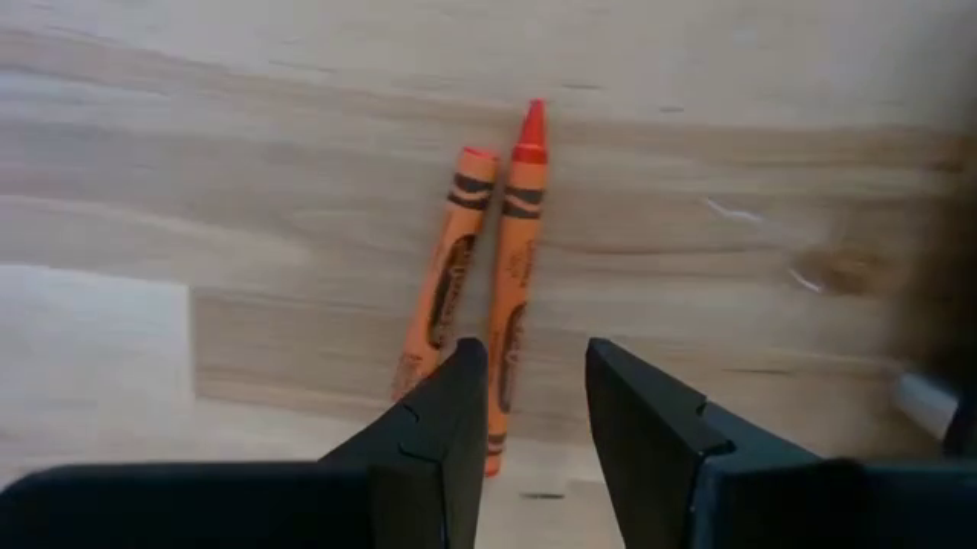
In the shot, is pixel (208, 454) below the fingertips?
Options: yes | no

yes

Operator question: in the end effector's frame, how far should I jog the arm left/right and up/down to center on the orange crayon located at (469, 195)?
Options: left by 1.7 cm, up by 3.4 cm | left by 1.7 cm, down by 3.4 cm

left by 1.7 cm, up by 3.4 cm

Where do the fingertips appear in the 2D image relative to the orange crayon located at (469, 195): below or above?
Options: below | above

below

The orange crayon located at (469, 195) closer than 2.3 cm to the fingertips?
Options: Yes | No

No

